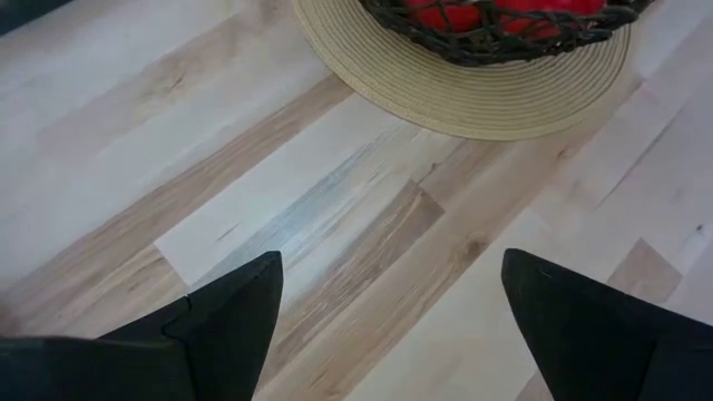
1. If I want the fingers aimed exactly at the red round fruit at (461, 26), how do I shift them without going forward?
right by 66 millimetres, up by 90 millimetres
2. What is the depth gap between the gripper fingertips and the red round fruit at (461, 26), along the approach direction only?
~206 millimetres
